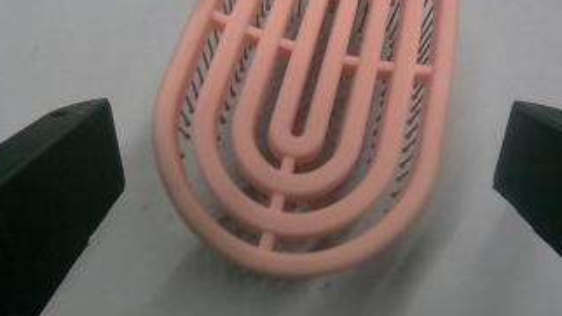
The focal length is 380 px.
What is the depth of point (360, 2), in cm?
12.0
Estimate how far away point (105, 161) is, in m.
0.083
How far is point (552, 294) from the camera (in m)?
0.112
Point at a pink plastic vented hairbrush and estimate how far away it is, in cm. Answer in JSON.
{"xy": [304, 98], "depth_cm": 10.8}
